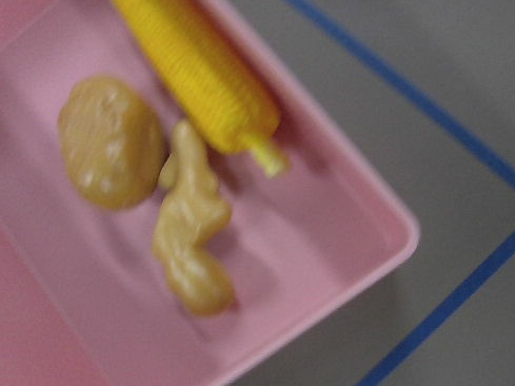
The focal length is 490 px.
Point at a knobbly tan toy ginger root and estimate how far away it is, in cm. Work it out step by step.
Location: (195, 213)
Opposite edges: (189, 122), (194, 312)
Apparent size = √((194 − 189)² + (312 − 122)²) = 190 px
Real size ≈ 12.0 cm
Distance = focal length × real size / apparent size = 490 × 12.0 / 190 = 30.9 cm
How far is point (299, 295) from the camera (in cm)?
32.0
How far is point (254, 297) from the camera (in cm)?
32.3
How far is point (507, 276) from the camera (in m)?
0.305
